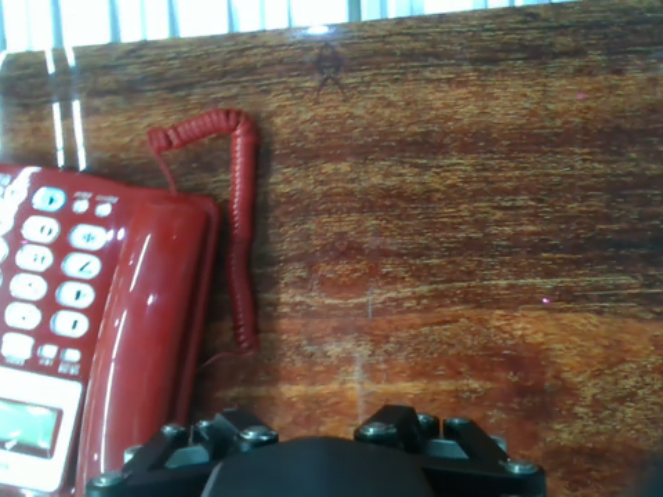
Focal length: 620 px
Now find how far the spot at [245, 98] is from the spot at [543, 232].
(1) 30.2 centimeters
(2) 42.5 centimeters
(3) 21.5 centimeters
3
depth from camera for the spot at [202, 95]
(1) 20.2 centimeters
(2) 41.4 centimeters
2
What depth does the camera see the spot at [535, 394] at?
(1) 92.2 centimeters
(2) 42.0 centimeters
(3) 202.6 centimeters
2
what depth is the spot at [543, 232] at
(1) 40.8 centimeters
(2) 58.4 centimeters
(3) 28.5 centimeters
1
